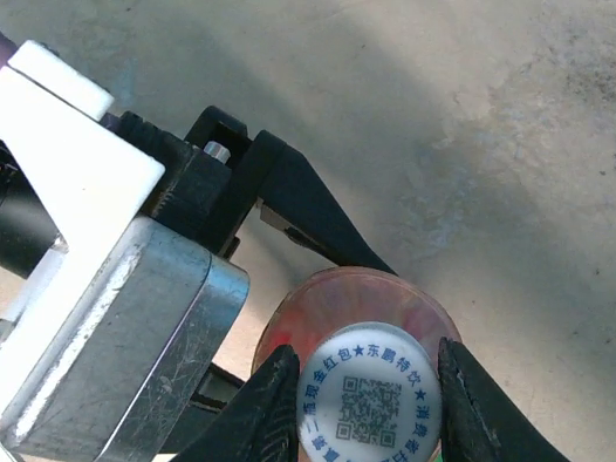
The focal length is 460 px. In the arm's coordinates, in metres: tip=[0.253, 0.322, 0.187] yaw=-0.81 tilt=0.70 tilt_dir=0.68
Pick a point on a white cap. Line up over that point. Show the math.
White cap: pixel (367, 399)
Where the gripper would land: (370, 367)
Gap right in the image ~ -0.001 m
Gap up in the image ~ -0.006 m
Image right, in the arm's axes = (cos(yaw), sin(yaw)) = (cos(-0.81), sin(-0.81)) = (0.689, -0.724)
Image up, in the arm's axes = (-sin(yaw), cos(yaw)) = (0.724, 0.689)
Move = gap right * image right + gap up * image up = -0.001 * (0.689, -0.724) + (-0.006) * (0.724, 0.689) = (-0.005, -0.003) m
New position = tip + move = (0.253, 0.322) + (-0.005, -0.003) = (0.248, 0.319) m
Distance to move = sqrt((-0.005)**2 + (-0.003)**2) = 0.006 m
Lined up already (within 0.02 m)? 0.006 < 0.02, so yes
